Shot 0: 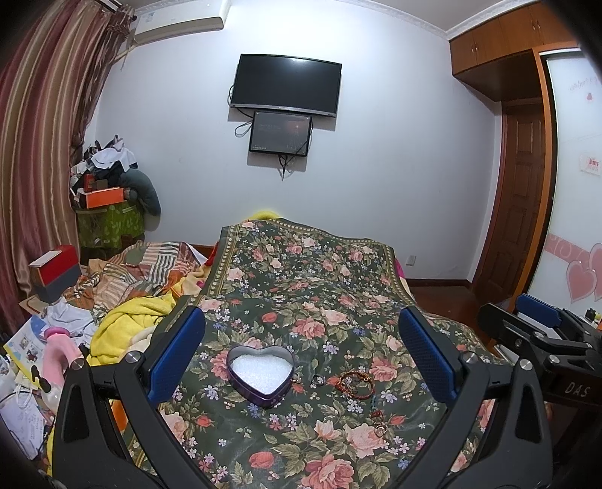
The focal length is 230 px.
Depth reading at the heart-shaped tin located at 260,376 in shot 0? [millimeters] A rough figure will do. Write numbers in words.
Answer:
Two hundred seventy-nine millimetres
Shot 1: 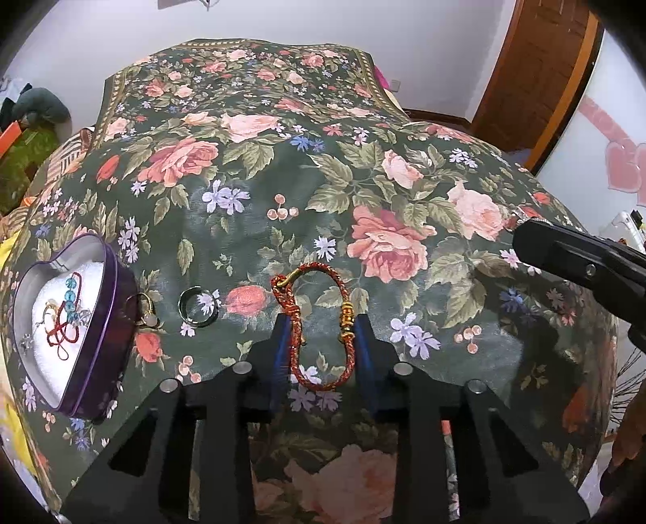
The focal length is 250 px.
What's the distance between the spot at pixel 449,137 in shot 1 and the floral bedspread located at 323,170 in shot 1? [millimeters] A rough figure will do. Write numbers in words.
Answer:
One hundred thirty-three millimetres
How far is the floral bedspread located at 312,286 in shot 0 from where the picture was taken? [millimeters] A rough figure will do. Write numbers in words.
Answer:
Six hundred twenty-four millimetres
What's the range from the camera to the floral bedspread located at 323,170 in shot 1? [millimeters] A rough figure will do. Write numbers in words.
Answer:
One hundred fifty-nine millimetres
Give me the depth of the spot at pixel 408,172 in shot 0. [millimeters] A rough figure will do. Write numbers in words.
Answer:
One thousand five hundred ninety-eight millimetres
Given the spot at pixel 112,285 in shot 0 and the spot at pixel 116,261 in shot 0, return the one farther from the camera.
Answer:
The spot at pixel 116,261 in shot 0
